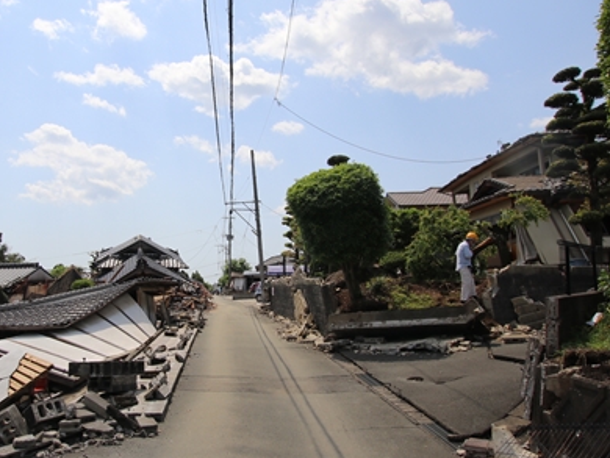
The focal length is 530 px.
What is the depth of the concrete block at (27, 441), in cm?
594.5
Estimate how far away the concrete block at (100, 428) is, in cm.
662.5
